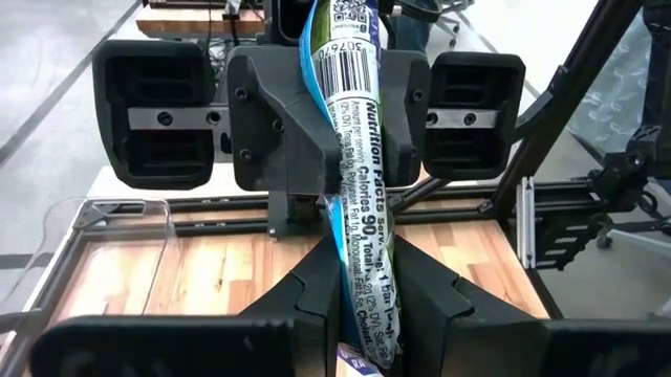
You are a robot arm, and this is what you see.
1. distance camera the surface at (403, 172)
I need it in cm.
9.5
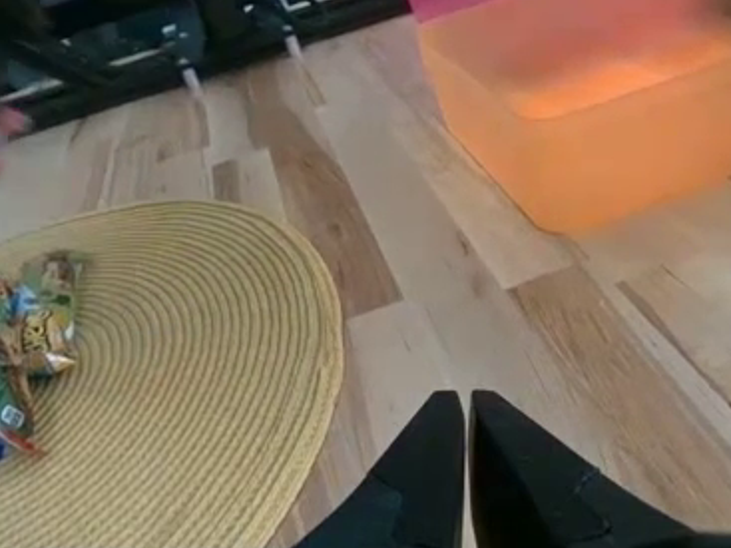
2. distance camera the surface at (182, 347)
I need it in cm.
32.3
